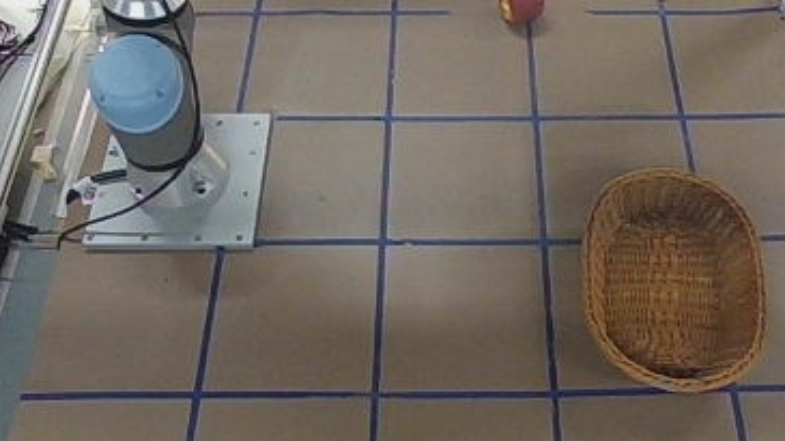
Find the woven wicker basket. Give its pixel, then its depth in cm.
(676, 280), 112.4 cm
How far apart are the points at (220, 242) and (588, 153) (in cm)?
58.3
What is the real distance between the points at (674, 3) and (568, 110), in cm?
33.3
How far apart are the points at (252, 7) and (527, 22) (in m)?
0.497
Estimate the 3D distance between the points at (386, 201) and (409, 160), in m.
0.086
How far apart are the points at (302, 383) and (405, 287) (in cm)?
20.0
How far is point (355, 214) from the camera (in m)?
1.204
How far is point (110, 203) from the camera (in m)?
1.199
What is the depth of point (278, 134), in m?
1.283
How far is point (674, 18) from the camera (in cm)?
140.8
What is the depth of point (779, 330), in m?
1.105
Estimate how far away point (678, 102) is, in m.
1.308
